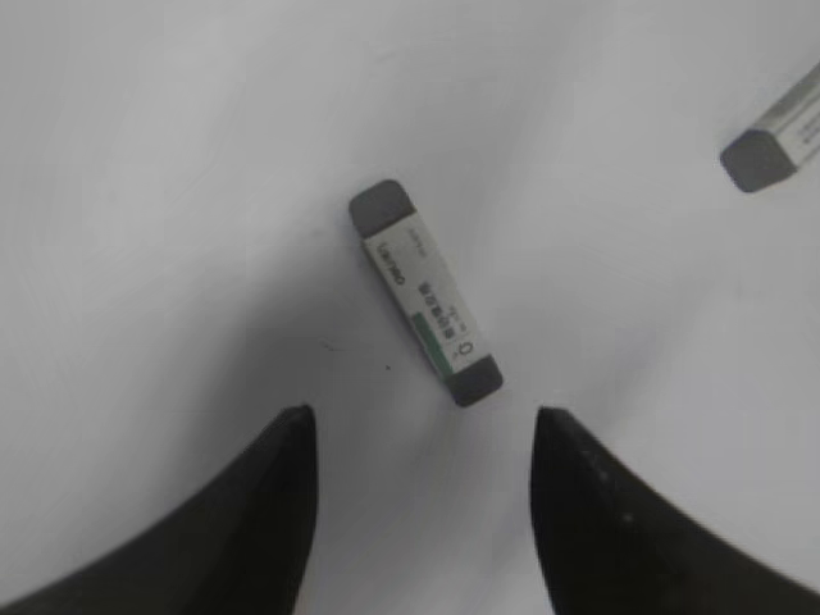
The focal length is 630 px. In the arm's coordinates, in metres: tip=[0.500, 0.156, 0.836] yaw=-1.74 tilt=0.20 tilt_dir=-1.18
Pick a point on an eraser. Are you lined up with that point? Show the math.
Eraser: pixel (400, 246)
Going straight down, the gripper lands at: (383, 355)
Offset right in the picture ~ 0.002 m
Offset up in the picture ~ 0.033 m
Picture right, in the arm's axes = (cos(yaw), sin(yaw)) = (cos(-1.74), sin(-1.74)) = (-0.168, -0.986)
Picture up, in the arm's axes = (-sin(yaw), cos(yaw)) = (0.986, -0.168)
Move = offset right * picture right + offset up * picture up = 0.002 * (-0.168, -0.986) + 0.033 * (0.986, -0.168) = (0.032, -0.008) m
New position = tip + move = (0.500, 0.156) + (0.032, -0.008) = (0.532, 0.148) m
Length of the move = sqrt(0.032**2 + (-0.008)**2) = 0.033 m
Lined up (within 0.02 m)? 0.033 >= 0.02, so no
